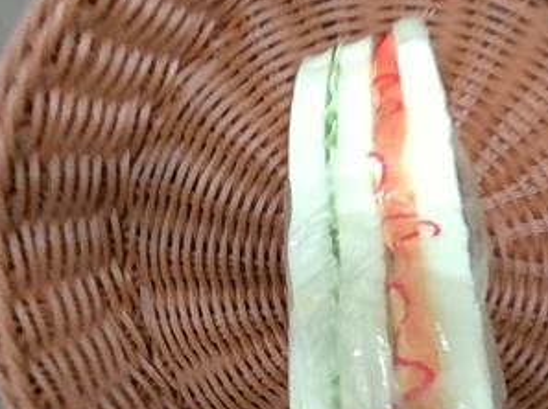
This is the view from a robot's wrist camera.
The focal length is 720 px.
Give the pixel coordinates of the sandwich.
column 390, row 273
